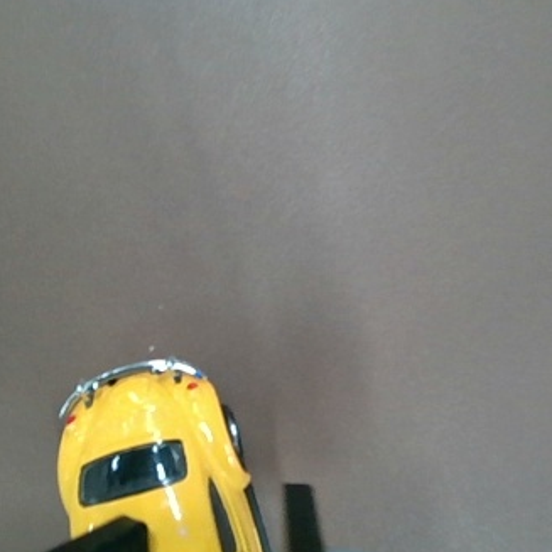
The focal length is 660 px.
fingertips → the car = 0.033 metres.
